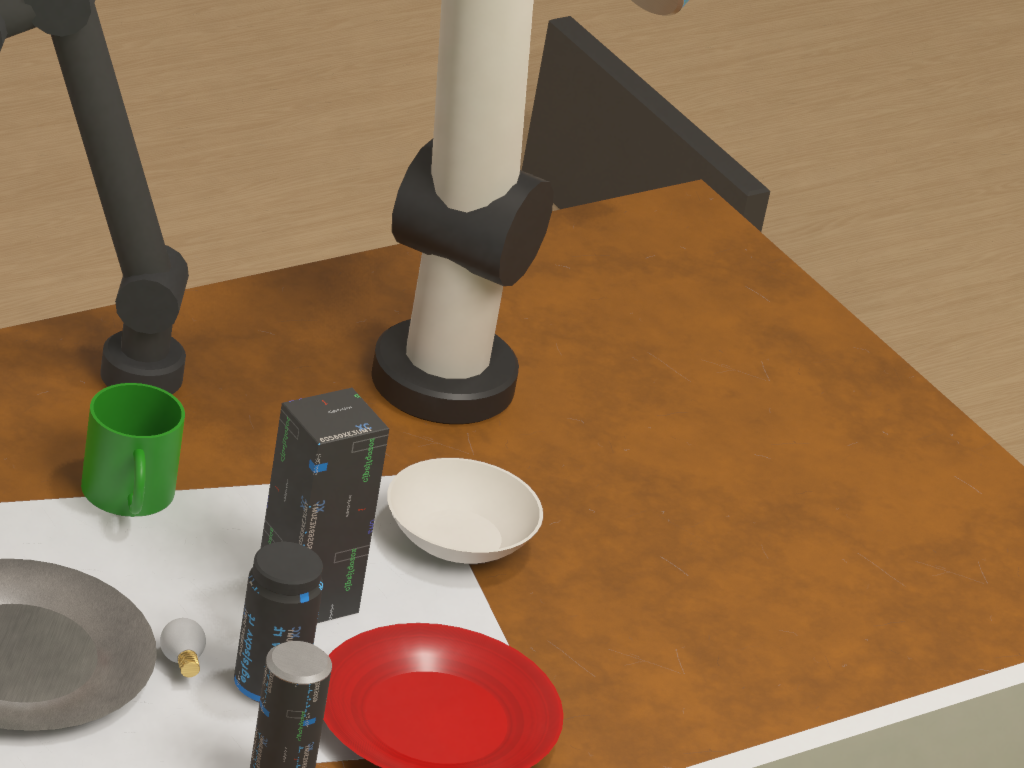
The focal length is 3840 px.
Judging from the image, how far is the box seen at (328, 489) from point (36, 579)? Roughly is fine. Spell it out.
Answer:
One foot
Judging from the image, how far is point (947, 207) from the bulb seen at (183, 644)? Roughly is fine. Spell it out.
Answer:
Eight feet
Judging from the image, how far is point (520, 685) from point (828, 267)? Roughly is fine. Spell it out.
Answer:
Seven feet
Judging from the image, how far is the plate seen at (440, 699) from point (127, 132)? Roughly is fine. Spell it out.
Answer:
Two feet
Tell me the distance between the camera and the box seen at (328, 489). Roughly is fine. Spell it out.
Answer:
Eleven feet
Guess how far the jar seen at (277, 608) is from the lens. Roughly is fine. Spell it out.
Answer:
Ten feet
